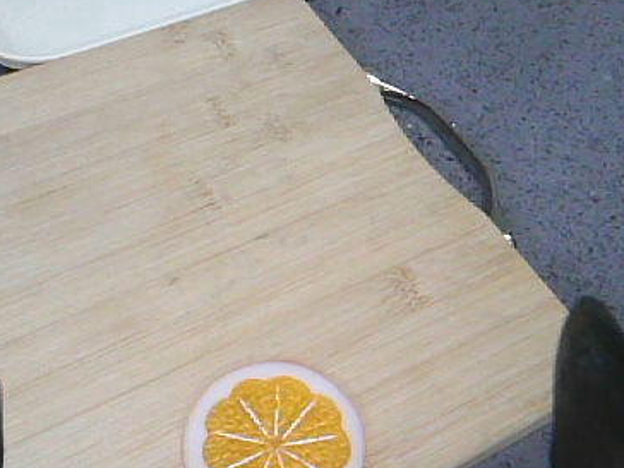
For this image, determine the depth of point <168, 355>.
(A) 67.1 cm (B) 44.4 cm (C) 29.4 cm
C
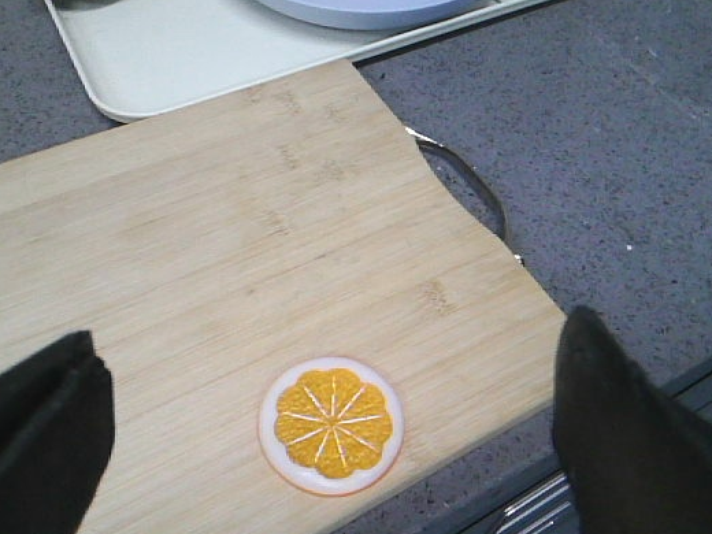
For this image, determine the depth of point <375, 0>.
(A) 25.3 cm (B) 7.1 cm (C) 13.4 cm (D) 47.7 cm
D
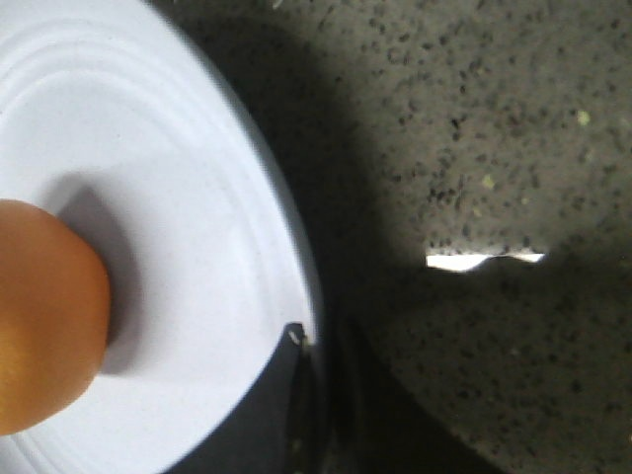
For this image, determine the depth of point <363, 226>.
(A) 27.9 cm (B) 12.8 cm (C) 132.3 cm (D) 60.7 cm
B
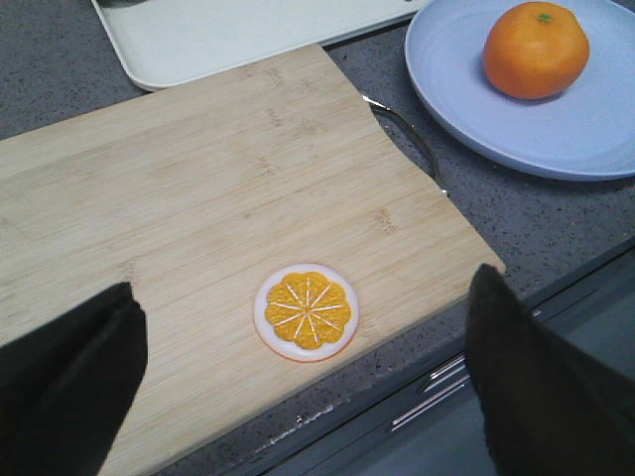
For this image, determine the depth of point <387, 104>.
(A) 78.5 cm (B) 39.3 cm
B
